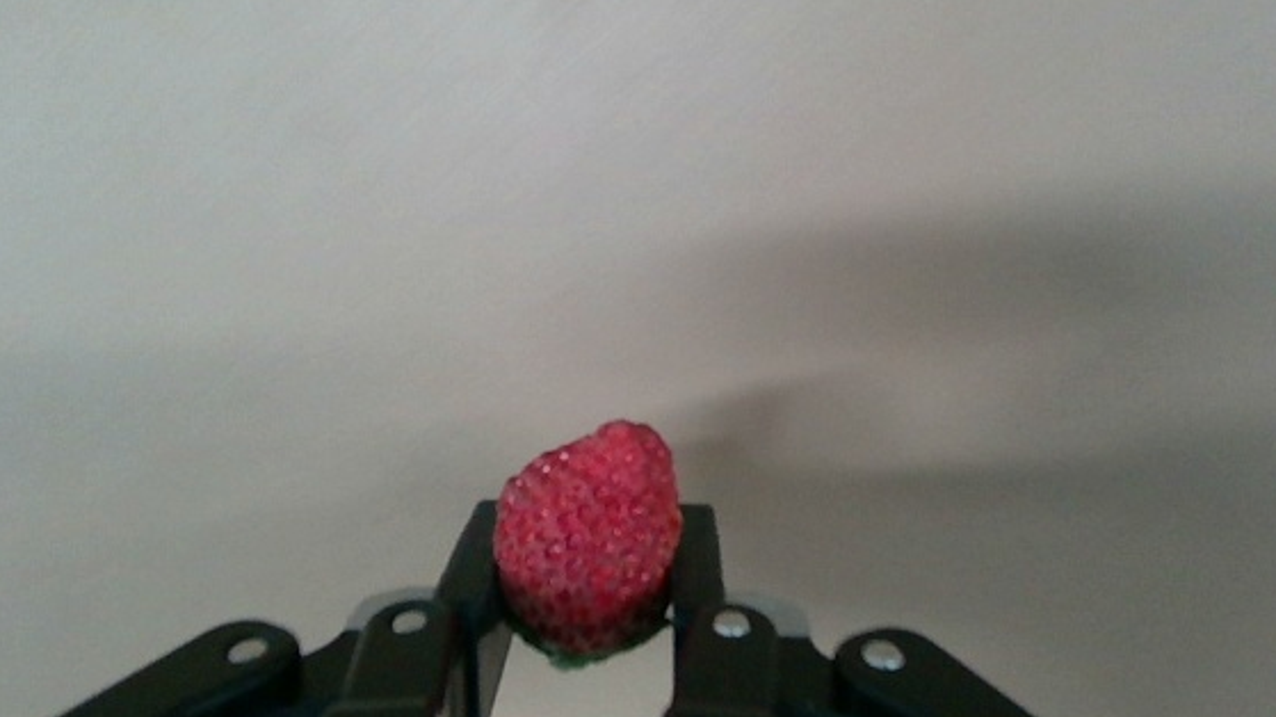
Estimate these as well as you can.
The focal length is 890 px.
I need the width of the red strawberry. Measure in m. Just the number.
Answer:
0.028
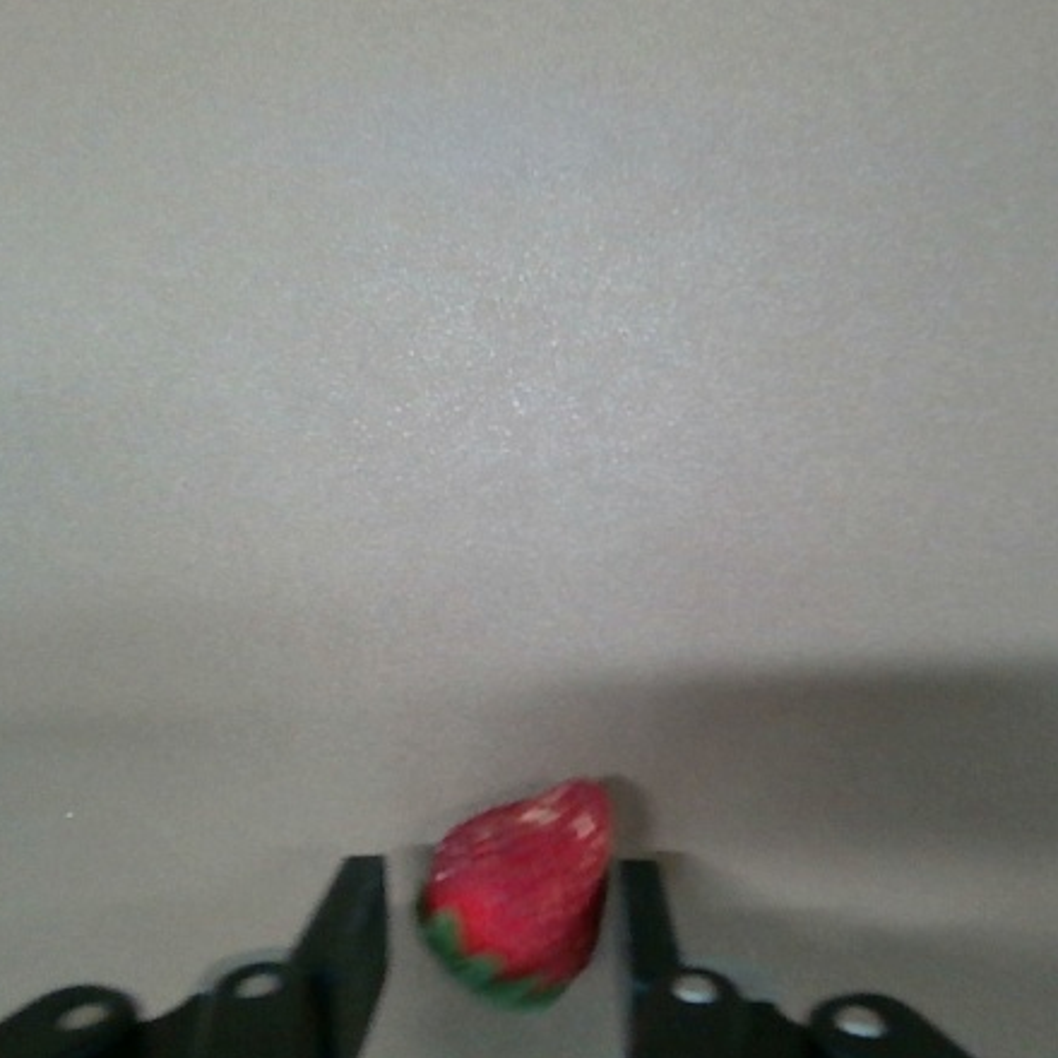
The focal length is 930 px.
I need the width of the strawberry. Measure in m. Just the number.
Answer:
0.027
